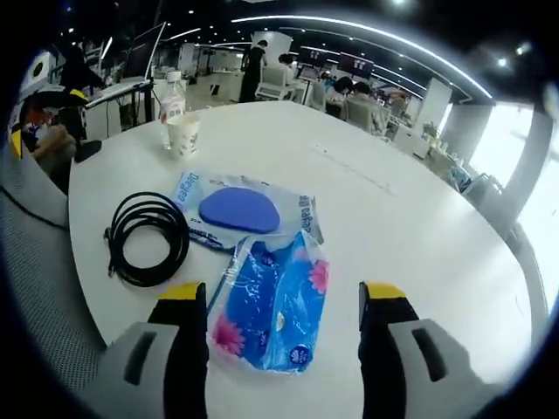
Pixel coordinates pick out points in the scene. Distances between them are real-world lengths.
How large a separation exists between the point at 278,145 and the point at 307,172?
0.132 metres

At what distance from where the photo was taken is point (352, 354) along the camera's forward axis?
13.5 centimetres

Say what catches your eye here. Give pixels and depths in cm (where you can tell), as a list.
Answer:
- tissue pack (276, 305): 13.5 cm
- cable (145, 239)

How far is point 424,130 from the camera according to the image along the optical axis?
7.774 feet

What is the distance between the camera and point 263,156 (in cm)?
39.9

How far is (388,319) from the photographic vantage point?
6.2cm

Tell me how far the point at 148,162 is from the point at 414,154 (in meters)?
3.295

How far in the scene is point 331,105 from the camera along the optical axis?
7.228 ft

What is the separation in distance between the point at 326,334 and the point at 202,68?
614.0cm

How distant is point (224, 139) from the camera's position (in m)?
0.433

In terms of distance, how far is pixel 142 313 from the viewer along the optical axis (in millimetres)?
121

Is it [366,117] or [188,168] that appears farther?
[366,117]

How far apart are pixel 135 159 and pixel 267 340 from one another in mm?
413

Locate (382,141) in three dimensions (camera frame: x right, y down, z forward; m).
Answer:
(0.518, -0.333, 0.819)

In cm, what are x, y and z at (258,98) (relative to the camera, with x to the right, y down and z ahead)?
(-39.5, -181.2, 271.0)

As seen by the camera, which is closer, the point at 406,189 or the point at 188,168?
the point at 188,168

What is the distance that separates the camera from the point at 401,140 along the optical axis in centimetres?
235.7

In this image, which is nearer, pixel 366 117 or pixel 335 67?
pixel 366 117
